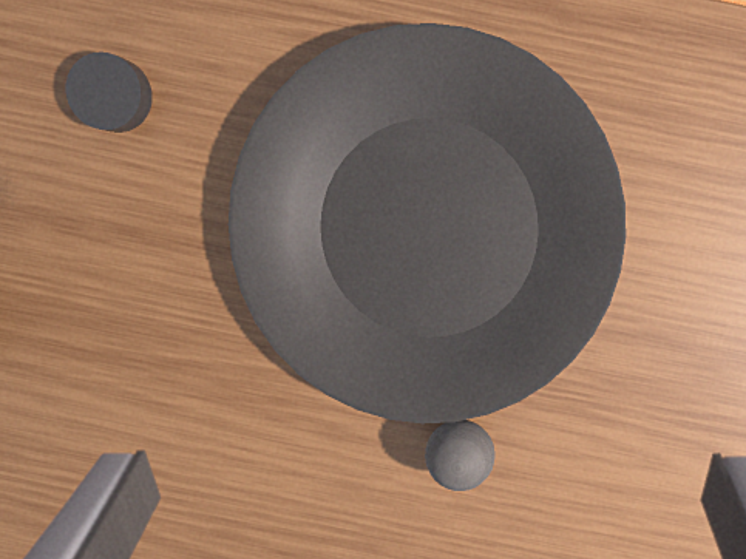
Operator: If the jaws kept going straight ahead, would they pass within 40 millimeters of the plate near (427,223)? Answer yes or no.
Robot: no
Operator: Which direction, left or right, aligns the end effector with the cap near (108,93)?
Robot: Left!
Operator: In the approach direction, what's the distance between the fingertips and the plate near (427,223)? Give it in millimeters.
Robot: 282 millimeters.
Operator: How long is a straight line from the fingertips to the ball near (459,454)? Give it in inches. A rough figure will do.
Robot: I'd put it at 11 inches.
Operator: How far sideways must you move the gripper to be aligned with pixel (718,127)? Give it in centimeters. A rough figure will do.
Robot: Approximately 16 centimeters to the right.
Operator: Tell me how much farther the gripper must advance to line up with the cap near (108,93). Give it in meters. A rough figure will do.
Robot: Roughly 0.31 meters ahead of the tips.
